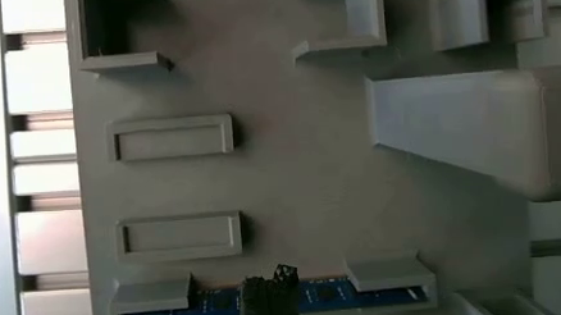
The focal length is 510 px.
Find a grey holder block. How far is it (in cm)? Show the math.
Position in the image: (495, 7)
Edges: (429, 15), (546, 2)
Apparent size = sqrt((546 - 429)^2 + (15 - 2)^2) = 118 px
True size ≈ 5.0 cm
Depth = focal length * true size / apparent size = 510 * 5.0 / 118 = 21.6 cm
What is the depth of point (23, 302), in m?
0.249
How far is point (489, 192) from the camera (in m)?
0.248
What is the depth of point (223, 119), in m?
0.232
